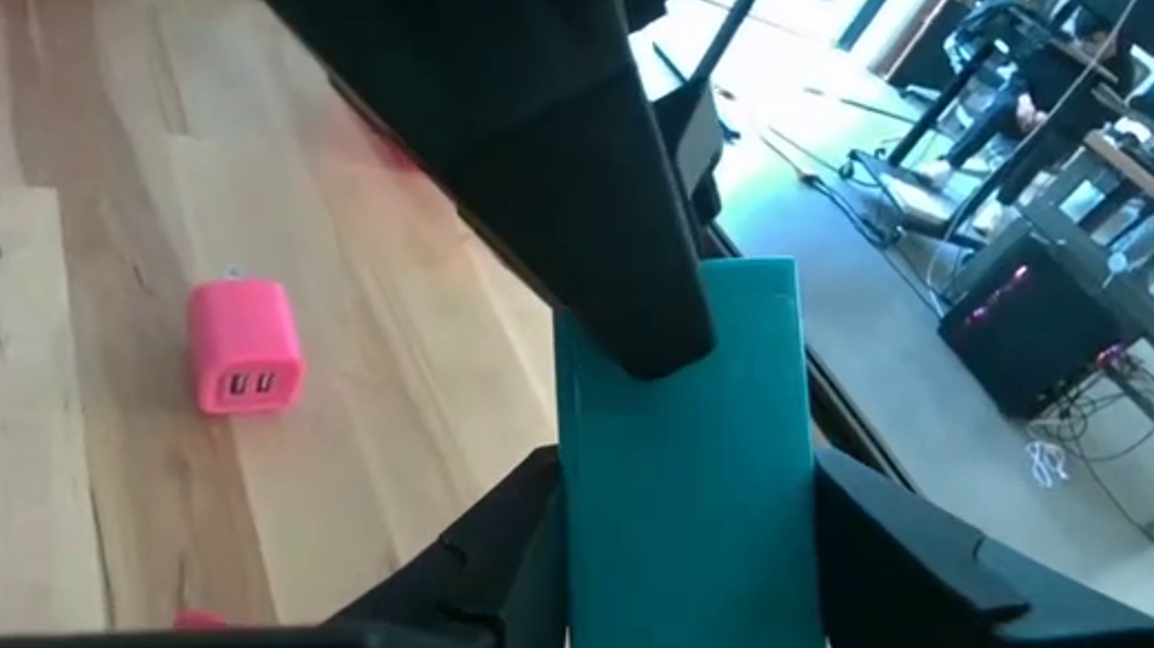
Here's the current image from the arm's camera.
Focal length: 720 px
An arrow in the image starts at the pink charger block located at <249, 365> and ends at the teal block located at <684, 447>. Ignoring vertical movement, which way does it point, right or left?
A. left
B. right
B
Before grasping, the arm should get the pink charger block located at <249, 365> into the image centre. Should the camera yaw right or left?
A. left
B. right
A
